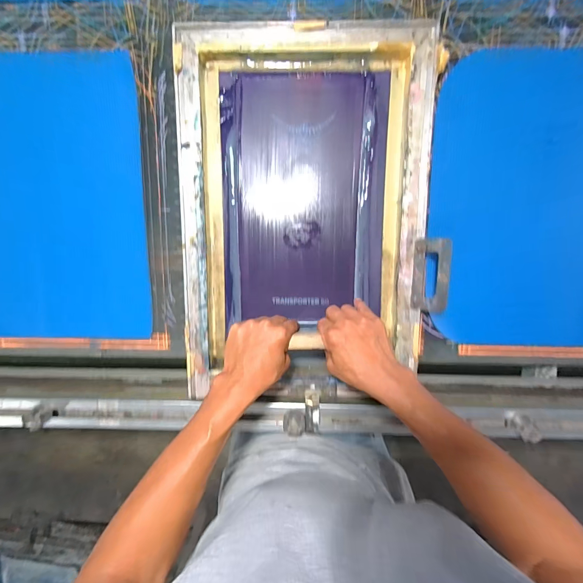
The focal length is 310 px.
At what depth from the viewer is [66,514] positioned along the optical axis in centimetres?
139.5

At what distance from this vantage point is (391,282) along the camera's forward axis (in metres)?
0.531

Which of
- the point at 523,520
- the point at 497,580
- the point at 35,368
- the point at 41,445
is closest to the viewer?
the point at 497,580

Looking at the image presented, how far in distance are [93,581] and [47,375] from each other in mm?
421

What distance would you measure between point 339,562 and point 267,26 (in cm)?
63.7

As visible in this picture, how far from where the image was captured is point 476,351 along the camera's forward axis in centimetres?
54.4

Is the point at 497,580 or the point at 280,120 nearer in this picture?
the point at 497,580

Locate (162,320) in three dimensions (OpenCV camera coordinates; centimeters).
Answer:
(-22.8, 5.2, 55.7)

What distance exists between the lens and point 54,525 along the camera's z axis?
46.34 inches

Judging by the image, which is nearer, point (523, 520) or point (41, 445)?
point (523, 520)

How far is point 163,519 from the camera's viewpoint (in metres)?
0.323

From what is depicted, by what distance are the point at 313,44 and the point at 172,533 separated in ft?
2.124

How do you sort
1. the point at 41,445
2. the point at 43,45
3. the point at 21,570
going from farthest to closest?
the point at 41,445 → the point at 21,570 → the point at 43,45

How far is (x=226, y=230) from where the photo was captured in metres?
0.531

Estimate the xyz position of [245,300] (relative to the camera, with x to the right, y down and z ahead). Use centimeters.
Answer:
(-7.9, 1.5, 54.5)

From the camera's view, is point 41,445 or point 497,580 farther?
point 41,445

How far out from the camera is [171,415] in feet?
1.894

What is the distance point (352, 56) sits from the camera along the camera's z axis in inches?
18.68

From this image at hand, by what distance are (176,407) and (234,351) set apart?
0.255 m

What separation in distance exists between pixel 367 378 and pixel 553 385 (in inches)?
15.79

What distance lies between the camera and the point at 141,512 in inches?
12.69

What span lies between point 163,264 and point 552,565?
23.81 inches

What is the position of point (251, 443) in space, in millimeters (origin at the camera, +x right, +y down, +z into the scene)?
(-73, 277, 573)
